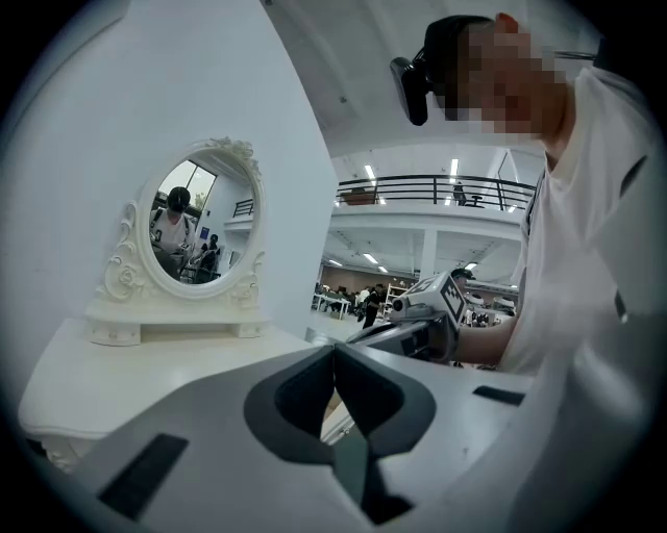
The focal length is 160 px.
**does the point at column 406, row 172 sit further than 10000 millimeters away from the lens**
No.

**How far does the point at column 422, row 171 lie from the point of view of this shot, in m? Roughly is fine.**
About 3.98 meters.

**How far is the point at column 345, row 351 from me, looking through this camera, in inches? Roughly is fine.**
About 4 inches.

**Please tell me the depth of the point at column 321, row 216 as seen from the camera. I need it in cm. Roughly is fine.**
About 122 centimeters.

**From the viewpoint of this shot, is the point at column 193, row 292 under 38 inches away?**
Yes.

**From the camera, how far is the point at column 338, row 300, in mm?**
About 5777 millimeters.

